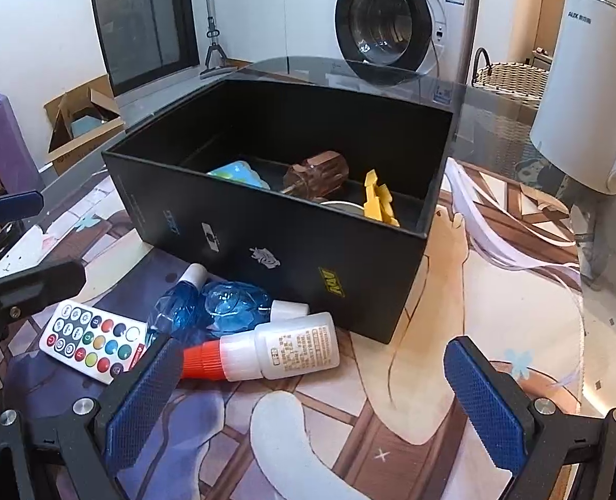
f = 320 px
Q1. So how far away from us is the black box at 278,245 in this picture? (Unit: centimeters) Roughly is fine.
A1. ~13 centimeters

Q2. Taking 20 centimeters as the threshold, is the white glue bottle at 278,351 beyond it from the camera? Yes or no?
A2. no

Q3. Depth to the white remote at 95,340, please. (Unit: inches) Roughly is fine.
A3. ~6 inches

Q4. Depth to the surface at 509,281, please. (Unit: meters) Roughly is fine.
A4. ~0.17 meters

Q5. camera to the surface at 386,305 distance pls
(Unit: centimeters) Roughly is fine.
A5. ~13 centimeters

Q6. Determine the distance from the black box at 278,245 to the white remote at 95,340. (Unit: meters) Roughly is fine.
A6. ~0.12 meters

